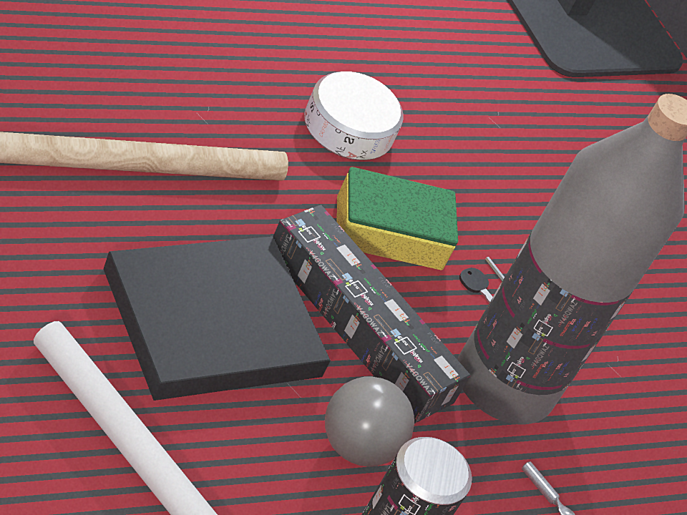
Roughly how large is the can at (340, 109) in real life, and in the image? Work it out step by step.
Real size ≈ 8.3 cm
Opposite edges: (310, 96), (395, 135)
Size in the image = sqrt((395 - 310)^2 + (135 - 96)^2) = 94 px
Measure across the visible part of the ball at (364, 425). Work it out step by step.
Real size ≈ 6.5 cm
Opposite edges: (340, 454), (397, 387)
Size in the image = sqrt((397 - 340)^2 + (454 - 387)^2) = 88 px
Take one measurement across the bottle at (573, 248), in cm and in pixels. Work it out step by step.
Real size ≈ 8.6 cm
Opposite edges: (534, 226), (635, 285)
Size in the image = sqrt((635 - 534)^2 + (285 - 226)^2) = 117 px
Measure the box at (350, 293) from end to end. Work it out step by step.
Real size ≈ 20.0 cm
Opposite edges: (286, 218), (448, 405)
Size in the image = sqrt((448 - 286)^2 + (405 - 218)^2) = 247 px
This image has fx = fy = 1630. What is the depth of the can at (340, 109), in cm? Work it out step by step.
Depth = focal length * real size / size in the image = 1630 * 8.3 / 94 = 143.9 cm
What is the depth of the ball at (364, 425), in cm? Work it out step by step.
Depth = focal length * real size / size in the image = 1630 * 6.5 / 88 = 120.4 cm
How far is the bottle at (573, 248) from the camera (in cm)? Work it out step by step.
Depth = focal length * real size / size in the image = 1630 * 8.6 / 117 = 119.8 cm
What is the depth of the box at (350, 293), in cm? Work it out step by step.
Depth = focal length * real size / size in the image = 1630 * 20.0 / 247 = 132.0 cm
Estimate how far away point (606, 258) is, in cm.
116.5
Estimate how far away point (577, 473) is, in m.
1.29
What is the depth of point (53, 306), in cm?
123.8
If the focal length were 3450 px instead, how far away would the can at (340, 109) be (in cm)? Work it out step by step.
Depth = focal length * real size / size in the image = 3450 * 8.3 / 94 = 304.6 cm
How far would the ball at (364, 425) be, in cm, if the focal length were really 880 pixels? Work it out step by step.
Depth = focal length * real size / size in the image = 880 * 6.5 / 88 = 65.0 cm
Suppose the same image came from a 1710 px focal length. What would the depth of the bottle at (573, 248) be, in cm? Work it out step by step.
Depth = focal length * real size / size in the image = 1710 * 8.6 / 117 = 125.7 cm
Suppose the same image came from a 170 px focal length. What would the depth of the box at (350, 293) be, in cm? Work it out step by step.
Depth = focal length * real size / size in the image = 170 * 20.0 / 247 = 13.8 cm
